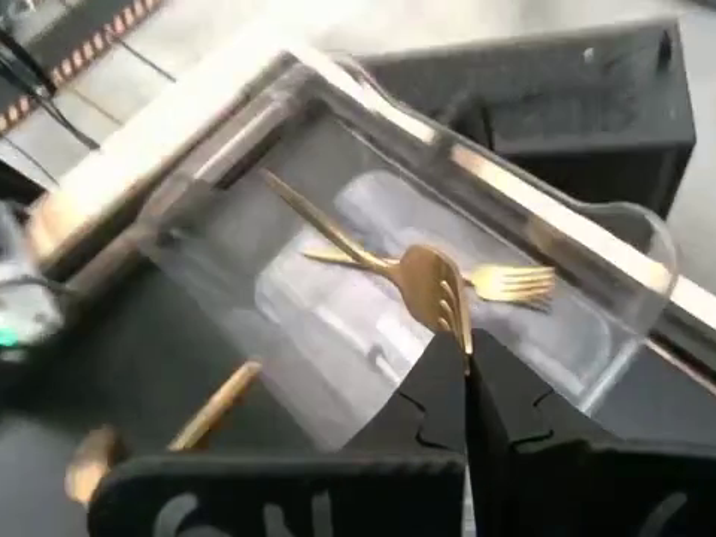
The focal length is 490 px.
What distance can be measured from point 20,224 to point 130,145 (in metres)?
0.141

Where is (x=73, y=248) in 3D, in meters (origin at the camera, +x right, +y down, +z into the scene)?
(-0.271, -0.019, 0.491)

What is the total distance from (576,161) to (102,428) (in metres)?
0.632

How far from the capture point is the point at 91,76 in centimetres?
222.9

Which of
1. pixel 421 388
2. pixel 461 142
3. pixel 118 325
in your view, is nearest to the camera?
pixel 421 388

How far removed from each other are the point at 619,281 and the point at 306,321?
216 millimetres

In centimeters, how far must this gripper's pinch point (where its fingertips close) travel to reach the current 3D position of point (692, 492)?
7.5

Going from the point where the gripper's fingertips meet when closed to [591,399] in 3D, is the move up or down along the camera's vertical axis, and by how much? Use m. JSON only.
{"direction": "down", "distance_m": 0.057}

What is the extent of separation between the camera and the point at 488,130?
714mm

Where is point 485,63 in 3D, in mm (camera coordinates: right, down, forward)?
(211, -337, 780)

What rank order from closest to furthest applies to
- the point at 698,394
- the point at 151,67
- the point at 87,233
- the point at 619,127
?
the point at 698,394
the point at 87,233
the point at 619,127
the point at 151,67

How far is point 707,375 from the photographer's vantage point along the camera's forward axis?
0.824 ft

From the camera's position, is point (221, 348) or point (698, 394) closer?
point (698, 394)

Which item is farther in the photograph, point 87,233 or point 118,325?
point 87,233

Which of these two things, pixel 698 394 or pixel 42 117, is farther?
pixel 42 117

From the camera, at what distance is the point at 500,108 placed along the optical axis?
2.361ft

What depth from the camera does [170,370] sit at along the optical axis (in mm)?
393

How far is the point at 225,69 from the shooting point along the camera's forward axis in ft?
1.788

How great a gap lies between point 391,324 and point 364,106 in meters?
0.203

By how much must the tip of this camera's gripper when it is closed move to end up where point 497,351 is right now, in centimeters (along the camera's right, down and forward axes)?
(0.6, -0.3, -1.6)

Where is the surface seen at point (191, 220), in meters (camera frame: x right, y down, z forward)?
(-0.150, -0.044, 0.457)

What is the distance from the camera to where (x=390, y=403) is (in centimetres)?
7.2

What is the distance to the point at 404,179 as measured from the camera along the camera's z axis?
0.395 metres

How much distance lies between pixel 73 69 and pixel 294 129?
2301 mm

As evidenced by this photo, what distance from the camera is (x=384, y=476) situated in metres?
0.035

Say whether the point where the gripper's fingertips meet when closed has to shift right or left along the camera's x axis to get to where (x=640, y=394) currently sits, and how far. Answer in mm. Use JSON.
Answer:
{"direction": "right", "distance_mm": 140}

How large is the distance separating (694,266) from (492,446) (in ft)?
4.033
